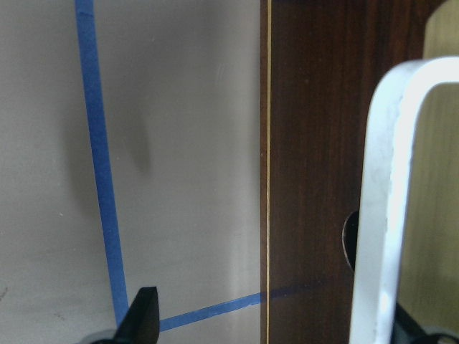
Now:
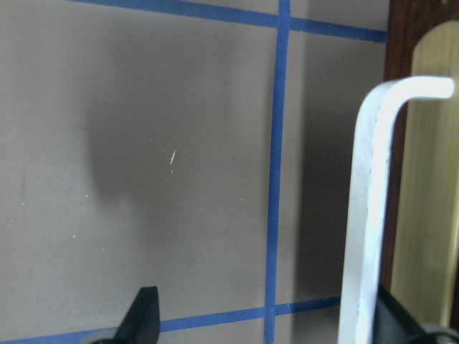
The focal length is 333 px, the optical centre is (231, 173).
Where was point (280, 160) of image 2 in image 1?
[111, 159]
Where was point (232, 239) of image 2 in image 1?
[58, 261]
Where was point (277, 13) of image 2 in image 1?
out of view
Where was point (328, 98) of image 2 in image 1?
[168, 74]
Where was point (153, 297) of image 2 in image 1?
on the gripper
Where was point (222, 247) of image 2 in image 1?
[46, 273]
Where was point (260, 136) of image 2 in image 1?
[76, 131]
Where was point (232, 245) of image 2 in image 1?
[61, 269]
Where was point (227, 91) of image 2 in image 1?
[12, 75]
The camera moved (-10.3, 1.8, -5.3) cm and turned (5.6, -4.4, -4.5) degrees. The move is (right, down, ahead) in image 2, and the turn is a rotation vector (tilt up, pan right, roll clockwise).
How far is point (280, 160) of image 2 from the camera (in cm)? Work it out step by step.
Same point in image 1: (111, 159)
Lens distortion: small
Corrected for the turn = (111, 159) rotated by (-5.6, 4.4, 4.5) degrees = (139, 183)
Disparity in x = 139 - 280 = -141 px
Pixels from centre = 139 - 231 = -92 px
Depth = (focal length * move right - pixels from centre * move ahead) / disparity = (333 * (-10.3) - (-92) * (-5.3)) / (-141) = (-3429.9 - 487.6) / (-141) = -3917.5 / (-141) = 27.8 cm
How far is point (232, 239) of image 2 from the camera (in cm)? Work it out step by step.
Same point in image 1: (58, 261)
Lens distortion: small
Corrected for the turn = (58, 261) rotated by (-5.6, 4.4, 4.5) degrees = (77, 280)
Disparity in x = 77 - 232 = -155 px
Pixels from centre = 77 - 231 = -154 px
Depth = (focal length * move right - pixels from centre * move ahead) / disparity = (333 * (-10.3) - (-154) * (-5.3)) / (-155) = (-3429.9 - 816.2) / (-155) = -4246.1 / (-155) = 27.4 cm
